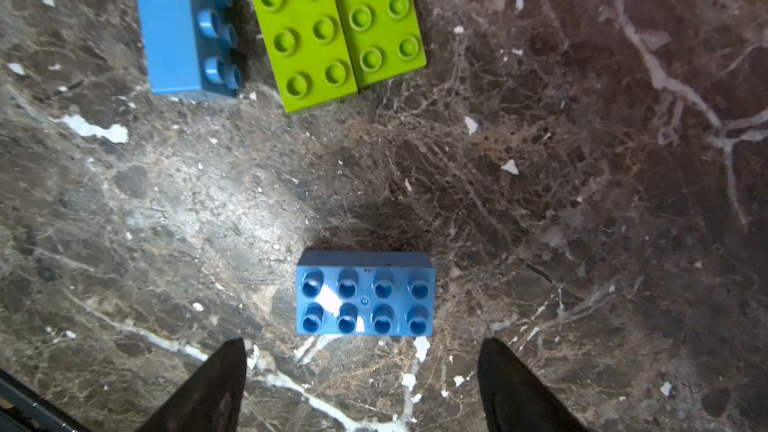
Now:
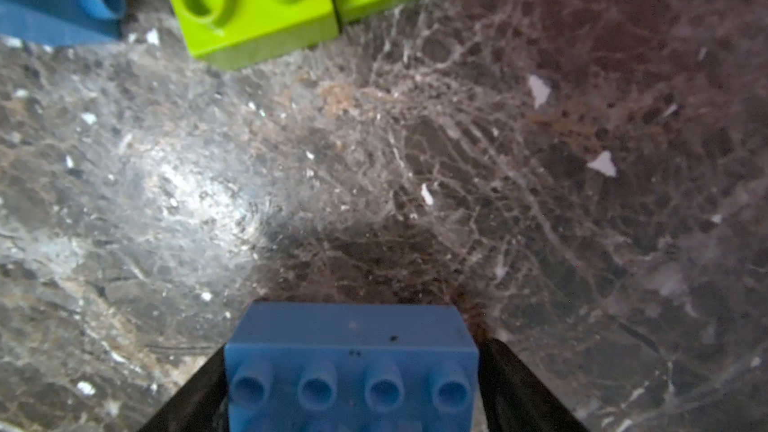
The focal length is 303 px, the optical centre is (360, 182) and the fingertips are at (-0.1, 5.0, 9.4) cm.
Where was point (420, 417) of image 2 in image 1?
[402, 304]
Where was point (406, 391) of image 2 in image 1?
[395, 290]
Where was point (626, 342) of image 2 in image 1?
[531, 276]
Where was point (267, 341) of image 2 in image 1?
[318, 264]
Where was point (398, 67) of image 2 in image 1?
[390, 112]
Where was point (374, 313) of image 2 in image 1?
[377, 254]
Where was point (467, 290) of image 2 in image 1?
[433, 243]
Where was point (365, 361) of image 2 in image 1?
[373, 274]
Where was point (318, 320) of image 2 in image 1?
[345, 256]
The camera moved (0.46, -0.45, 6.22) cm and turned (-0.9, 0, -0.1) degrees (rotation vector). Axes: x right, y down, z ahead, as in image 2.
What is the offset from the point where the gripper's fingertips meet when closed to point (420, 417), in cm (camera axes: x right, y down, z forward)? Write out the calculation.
In image 1: (402, 304)
Lens distortion: small
Without the rotation = (402, 304) rotated by (0.9, 0, 0.1) degrees = (402, 299)
Parallax in y = 299 - 417 = -118 px
Pixels from centre = 299 - 182 = 117 px
Depth = (focal length × move down - pixels from centre × move ahead) / parallax = (303 × (-0.45) - 117 × 6.22) / (-118) = (-136.35 - 727.74) / (-118) = -864.09 / (-118) = 7.3 cm
Right of the camera ≈ 1.5 cm
Down from the camera ≈ 5.3 cm
From the fingertips = (right, down, depth) - fingertips = (1.5, 5.3, 7.3) - (-0.1, 5.0, 9.4) = (1.6, 0.3, -2.1) cm
Between the fingers? yes
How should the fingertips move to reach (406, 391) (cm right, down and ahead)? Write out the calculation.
In image 1: (395, 290)
Lens distortion: small
Without the rotation = (395, 290) rotated by (0.9, 0, 0.1) degrees = (395, 285)
Parallax in y = 285 - 391 = -106 px
Pixels from centre = 285 - 182 = 103 px
Depth = (focal length × move down - pixels from centre × move ahead) / parallax = (303 × (-0.45) - 103 × 6.22) / (-106) = (-136.35 - 640.66) / (-106) = -777.01 / (-106) = 7.3 cm
Right of the camera ≈ 1.1 cm
Down from the camera ≈ 4.7 cm
From the fingertips = (right, down, depth) - fingertips = (1.1, 4.7, 7.3) - (-0.1, 5.0, 9.4) = (1.2, -0.3, -2.1) cm
Between the fingers? maybe
